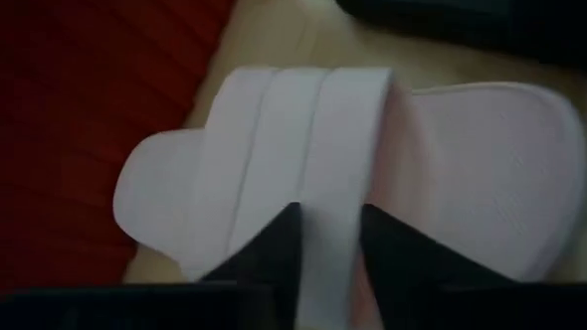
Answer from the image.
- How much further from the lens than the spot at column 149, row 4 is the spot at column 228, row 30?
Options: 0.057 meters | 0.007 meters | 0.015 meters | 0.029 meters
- 0.057 meters
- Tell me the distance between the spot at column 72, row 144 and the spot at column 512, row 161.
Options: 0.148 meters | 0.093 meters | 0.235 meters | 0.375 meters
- 0.235 meters
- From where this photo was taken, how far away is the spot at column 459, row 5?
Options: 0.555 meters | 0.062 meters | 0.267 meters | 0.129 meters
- 0.129 meters
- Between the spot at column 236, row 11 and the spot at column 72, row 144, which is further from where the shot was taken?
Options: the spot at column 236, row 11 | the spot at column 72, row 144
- the spot at column 236, row 11
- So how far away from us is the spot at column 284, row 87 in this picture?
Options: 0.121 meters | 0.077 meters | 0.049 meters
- 0.121 meters
